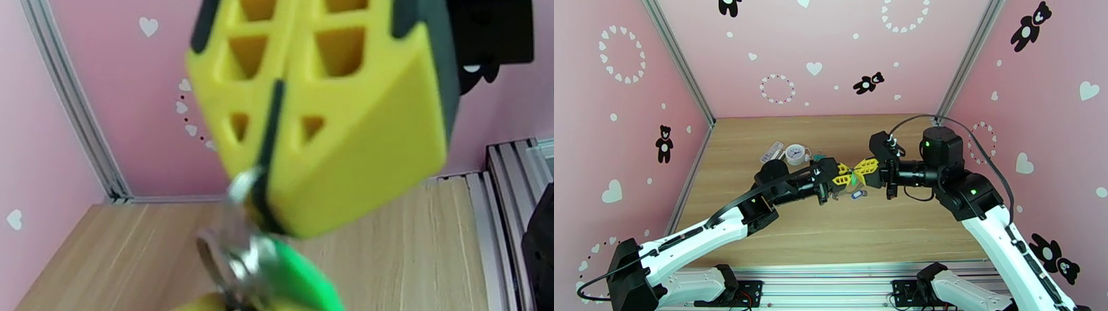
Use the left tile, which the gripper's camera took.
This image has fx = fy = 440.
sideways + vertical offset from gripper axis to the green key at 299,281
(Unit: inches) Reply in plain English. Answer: 0.3 inches to the right and 0.7 inches up to line up with the green key at 299,281.
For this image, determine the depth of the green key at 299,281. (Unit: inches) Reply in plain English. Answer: It's roughly 3.0 inches from the lens.
